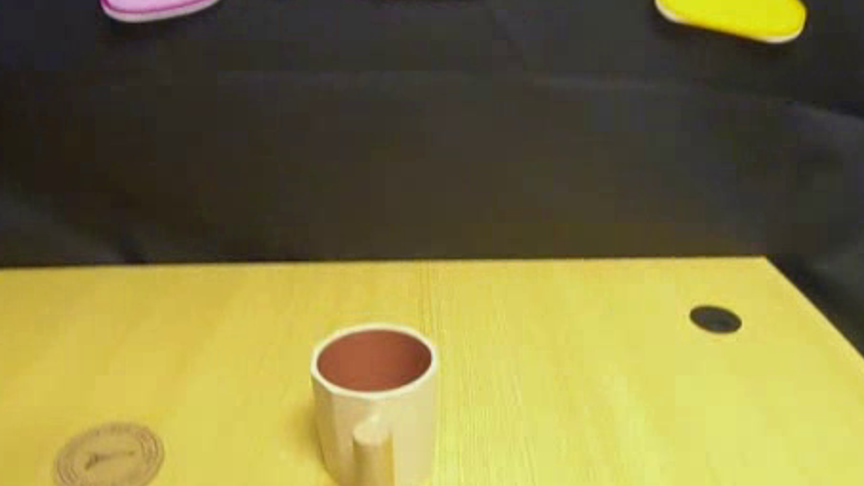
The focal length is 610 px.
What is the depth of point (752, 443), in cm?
38.3
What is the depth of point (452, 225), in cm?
63.9
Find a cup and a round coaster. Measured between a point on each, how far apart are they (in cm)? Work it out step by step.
Cup: at (374, 361), depth ≈ 41.1 cm
Round coaster: at (111, 456), depth ≈ 42.8 cm
Difference across the image ≈ 22.3 cm
Depth difference = 42.8 - 41.1 = 1.7 cm
Total distance = √(difference across the image² + depth difference²) = √(22.3² + 1.7²) = 22.4 cm
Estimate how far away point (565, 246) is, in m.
0.649
